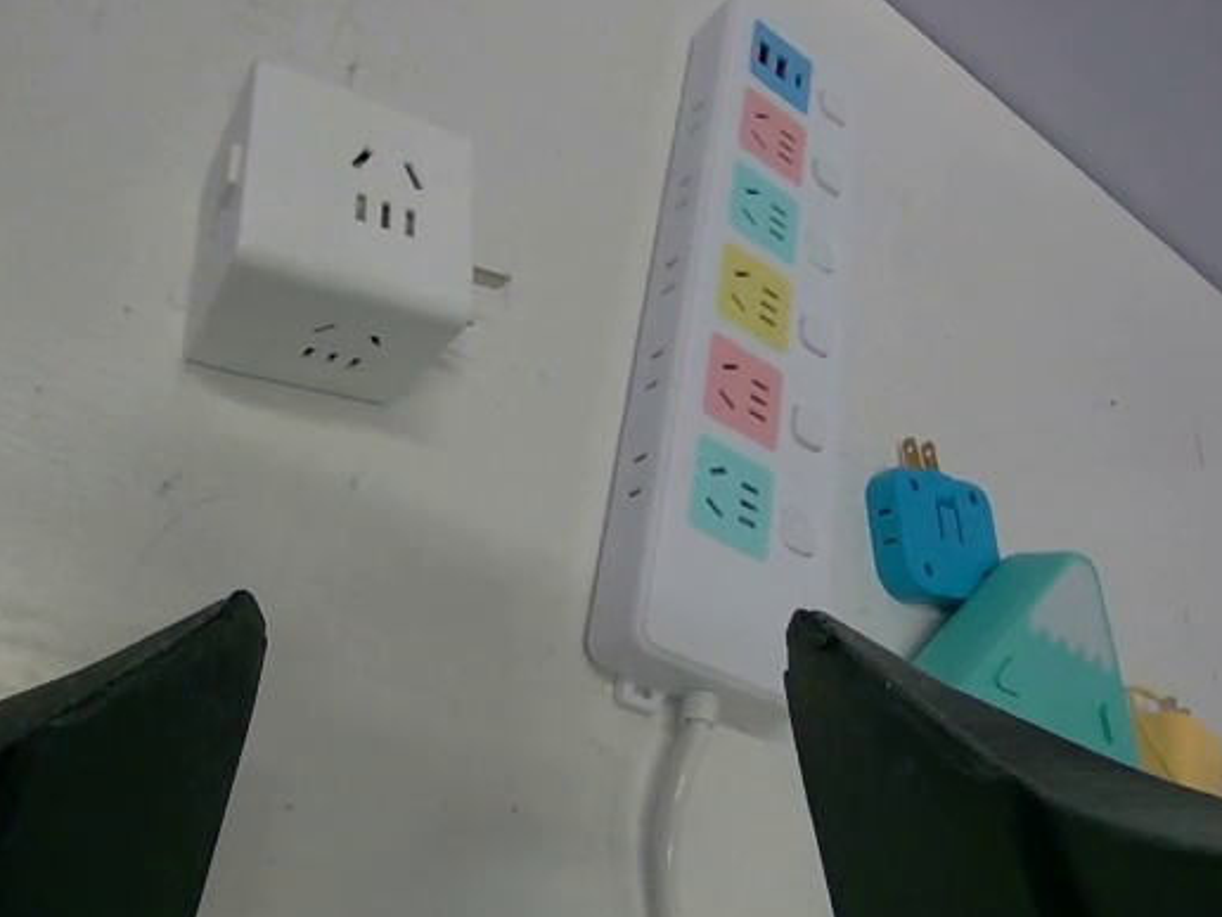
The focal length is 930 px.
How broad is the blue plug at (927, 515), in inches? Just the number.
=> 2.5
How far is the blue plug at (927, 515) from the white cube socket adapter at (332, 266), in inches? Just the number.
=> 10.7
